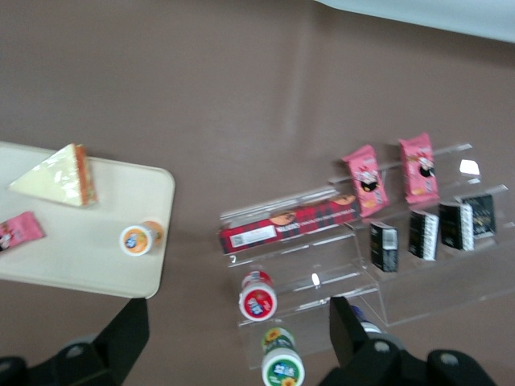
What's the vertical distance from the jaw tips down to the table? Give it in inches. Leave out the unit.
18.6
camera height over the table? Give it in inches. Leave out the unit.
24.6
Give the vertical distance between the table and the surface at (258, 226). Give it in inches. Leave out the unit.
4.5
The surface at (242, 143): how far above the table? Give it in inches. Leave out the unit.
0.0
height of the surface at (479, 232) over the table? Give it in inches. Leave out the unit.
4.7
